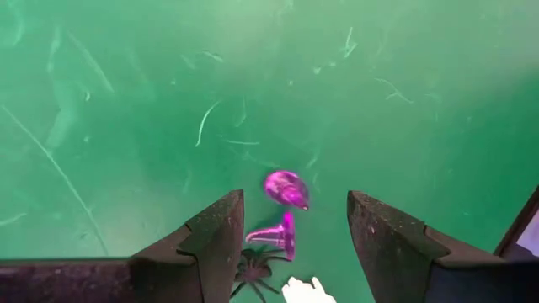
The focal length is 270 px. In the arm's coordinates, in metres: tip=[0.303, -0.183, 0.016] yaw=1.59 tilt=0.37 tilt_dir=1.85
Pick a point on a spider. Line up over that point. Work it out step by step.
Spider: at (253, 271)
Going straight down, the gripper lands at: (284, 189)
Error right in the image ~ -0.014 m
Error up in the image ~ -0.041 m
Image right, in the arm's axes = (cos(yaw), sin(yaw)) = (cos(1.59), sin(1.59)) = (-0.019, 1.000)
Image up, in the arm's axes = (-sin(yaw), cos(yaw)) = (-1.000, -0.019)
Move = error right * image right + error up * image up = -0.014 * (-0.019, 1.000) + (-0.041) * (-1.000, -0.019) = (0.041, -0.013) m
Target = tip + move = (0.303, -0.183) + (0.041, -0.013) = (0.344, -0.196) m
Distance to move = sqrt(0.041**2 + (-0.013)**2) = 0.043 m
Lined up before moving (within 0.02 m)? 0.043 >= 0.02, so no
